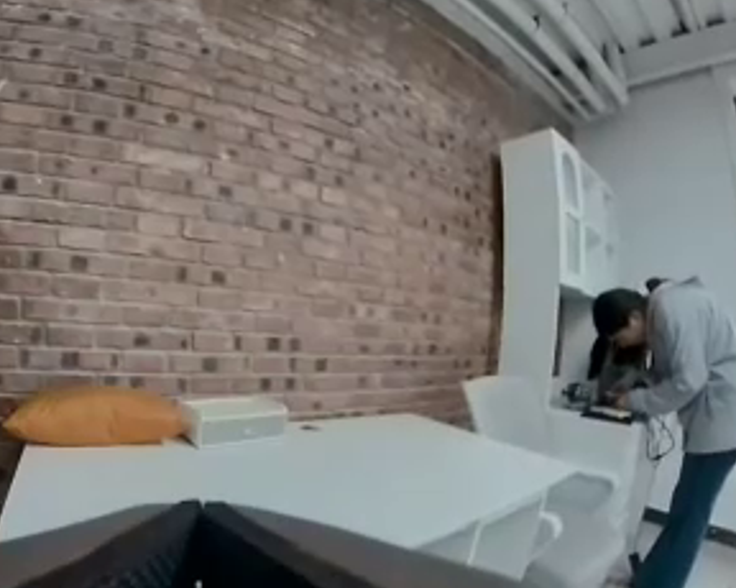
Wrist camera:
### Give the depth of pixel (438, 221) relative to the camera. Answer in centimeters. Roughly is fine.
160 centimeters

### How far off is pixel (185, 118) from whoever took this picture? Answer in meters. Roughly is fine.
0.89 meters

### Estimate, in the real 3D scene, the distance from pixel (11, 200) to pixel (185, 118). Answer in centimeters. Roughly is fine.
50 centimeters

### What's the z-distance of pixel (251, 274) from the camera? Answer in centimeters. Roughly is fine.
102 centimeters

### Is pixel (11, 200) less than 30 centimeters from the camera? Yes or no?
no

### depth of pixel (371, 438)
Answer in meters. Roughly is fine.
1.05 meters

